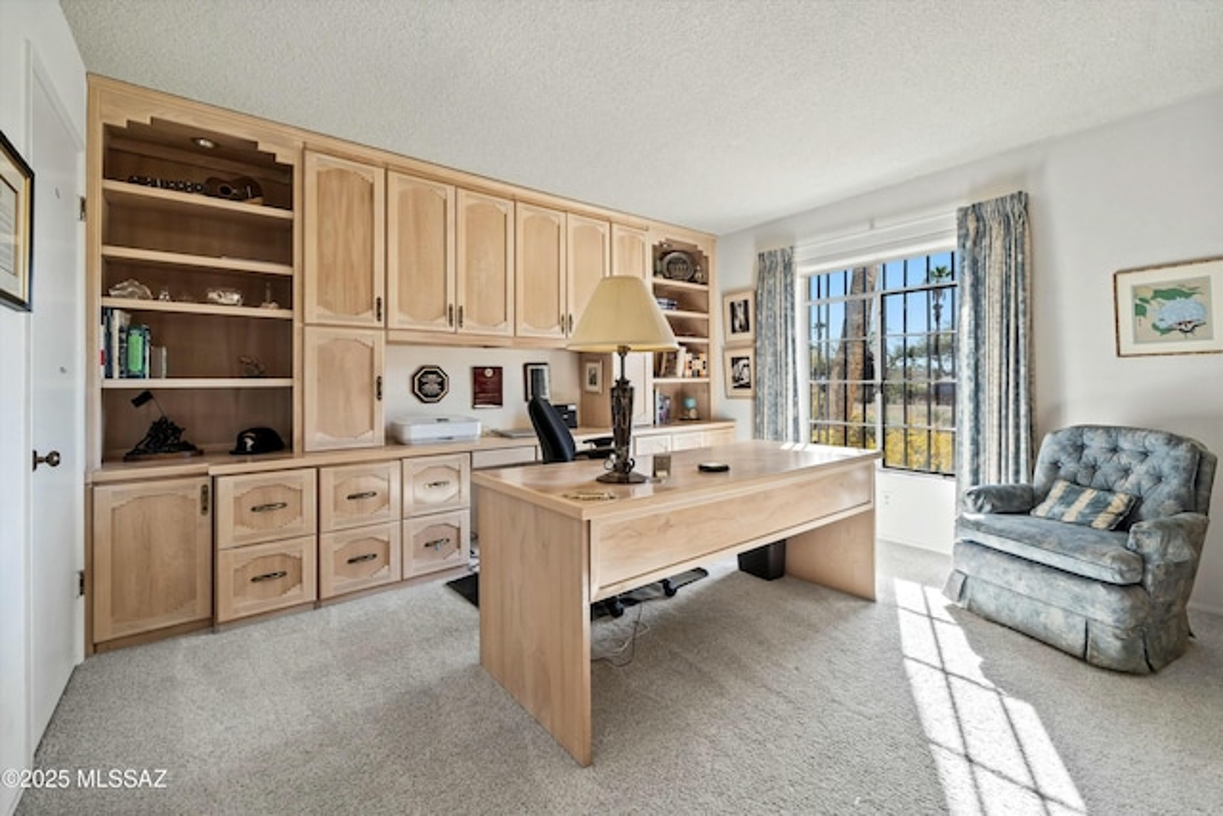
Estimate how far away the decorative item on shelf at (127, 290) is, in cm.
261.7
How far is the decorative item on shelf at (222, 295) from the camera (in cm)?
283.4
